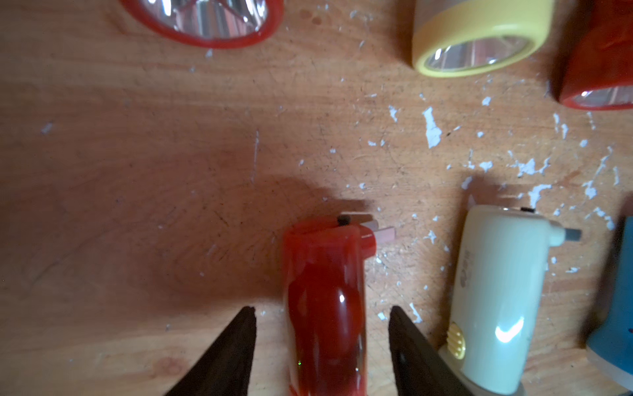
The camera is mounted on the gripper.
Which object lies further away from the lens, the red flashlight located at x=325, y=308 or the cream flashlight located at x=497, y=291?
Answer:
the cream flashlight
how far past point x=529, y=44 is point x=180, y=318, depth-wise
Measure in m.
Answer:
0.023 m
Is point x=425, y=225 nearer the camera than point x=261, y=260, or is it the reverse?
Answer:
point x=261, y=260
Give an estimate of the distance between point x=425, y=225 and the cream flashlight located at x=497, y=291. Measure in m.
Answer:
0.045 m
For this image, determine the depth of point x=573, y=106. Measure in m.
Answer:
0.133 m
